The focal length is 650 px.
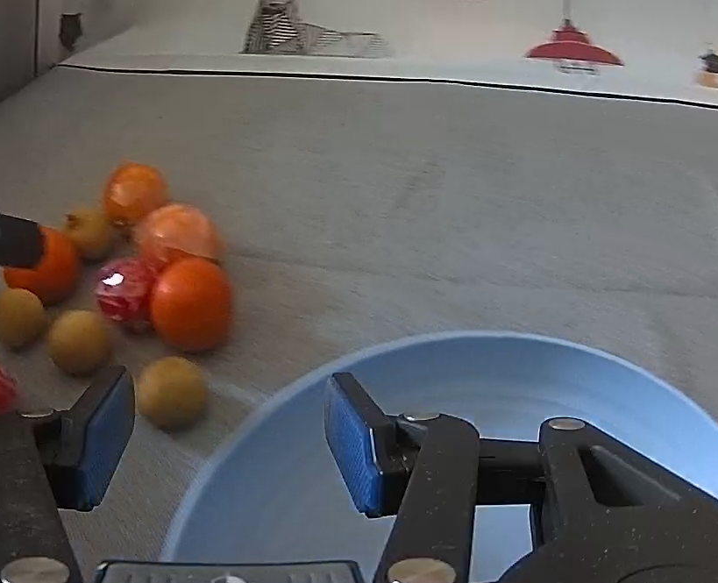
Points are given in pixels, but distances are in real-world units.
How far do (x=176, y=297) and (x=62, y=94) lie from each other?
11.36 inches

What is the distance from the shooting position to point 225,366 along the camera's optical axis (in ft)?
0.884

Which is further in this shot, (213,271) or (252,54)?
(252,54)

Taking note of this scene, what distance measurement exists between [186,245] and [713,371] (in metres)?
0.243

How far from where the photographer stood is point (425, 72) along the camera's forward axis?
0.469 metres

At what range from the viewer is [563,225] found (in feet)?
1.103

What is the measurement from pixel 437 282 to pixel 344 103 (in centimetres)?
18.6

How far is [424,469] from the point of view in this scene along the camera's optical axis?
0.288 feet

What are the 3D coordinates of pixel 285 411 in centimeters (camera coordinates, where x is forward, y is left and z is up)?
(21.7, 2.4, -4.0)

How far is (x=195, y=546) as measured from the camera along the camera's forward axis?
7.13 inches

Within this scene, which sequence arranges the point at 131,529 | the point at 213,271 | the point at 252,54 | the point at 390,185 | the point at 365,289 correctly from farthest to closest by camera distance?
1. the point at 252,54
2. the point at 390,185
3. the point at 365,289
4. the point at 213,271
5. the point at 131,529

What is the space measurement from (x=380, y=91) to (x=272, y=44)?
0.402 ft

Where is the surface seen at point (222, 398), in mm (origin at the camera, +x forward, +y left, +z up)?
(257, 54, -43)

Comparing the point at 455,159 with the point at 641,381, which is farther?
the point at 455,159

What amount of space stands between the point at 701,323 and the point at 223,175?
275mm

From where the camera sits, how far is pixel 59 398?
0.822ft

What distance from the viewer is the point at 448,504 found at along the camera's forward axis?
0.260ft

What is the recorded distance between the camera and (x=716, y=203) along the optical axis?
34.7 cm

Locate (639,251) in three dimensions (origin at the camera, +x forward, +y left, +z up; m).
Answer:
(0.319, -0.147, 0.018)

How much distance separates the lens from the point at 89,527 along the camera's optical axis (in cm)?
20.8

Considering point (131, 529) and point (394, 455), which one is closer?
point (394, 455)

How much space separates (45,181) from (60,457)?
0.330 meters

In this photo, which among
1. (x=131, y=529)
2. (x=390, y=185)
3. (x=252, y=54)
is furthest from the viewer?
(x=252, y=54)
